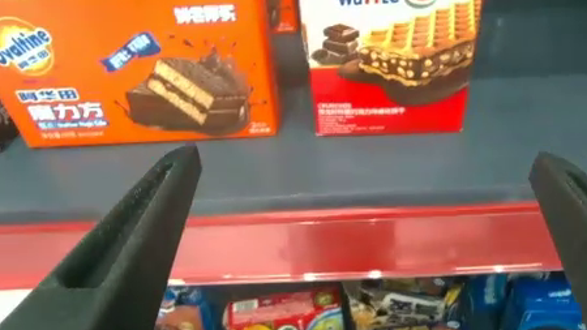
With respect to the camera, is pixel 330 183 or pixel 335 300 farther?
pixel 335 300

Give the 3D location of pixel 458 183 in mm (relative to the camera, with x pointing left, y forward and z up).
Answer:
(-97, 242, -11)

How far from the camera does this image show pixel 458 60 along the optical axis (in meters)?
0.25

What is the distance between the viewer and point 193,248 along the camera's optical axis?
25.4cm

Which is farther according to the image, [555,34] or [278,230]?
[555,34]

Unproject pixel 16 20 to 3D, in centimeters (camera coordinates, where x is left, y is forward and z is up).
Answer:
(15.7, 26.2, 8.2)

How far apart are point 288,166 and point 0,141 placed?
21.3 cm

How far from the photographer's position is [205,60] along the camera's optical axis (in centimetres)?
26.6

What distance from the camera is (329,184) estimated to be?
0.26m

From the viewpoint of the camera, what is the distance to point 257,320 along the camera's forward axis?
56.7cm

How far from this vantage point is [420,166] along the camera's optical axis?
0.26m

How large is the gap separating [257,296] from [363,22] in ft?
1.46

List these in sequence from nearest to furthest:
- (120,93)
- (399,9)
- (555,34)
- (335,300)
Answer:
(399,9), (120,93), (555,34), (335,300)

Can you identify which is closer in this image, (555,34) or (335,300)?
(555,34)

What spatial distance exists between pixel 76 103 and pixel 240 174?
12.1 cm

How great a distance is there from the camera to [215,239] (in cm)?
25.1

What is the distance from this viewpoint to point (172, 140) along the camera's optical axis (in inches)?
12.14

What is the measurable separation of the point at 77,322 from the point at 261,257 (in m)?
0.18

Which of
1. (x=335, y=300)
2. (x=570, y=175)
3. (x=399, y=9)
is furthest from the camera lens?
(x=335, y=300)

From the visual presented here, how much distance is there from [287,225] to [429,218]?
0.265ft

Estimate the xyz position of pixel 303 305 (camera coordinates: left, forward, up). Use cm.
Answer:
(-1.5, 57.4, -19.2)

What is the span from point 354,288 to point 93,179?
343 mm

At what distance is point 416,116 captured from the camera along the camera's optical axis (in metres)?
0.28
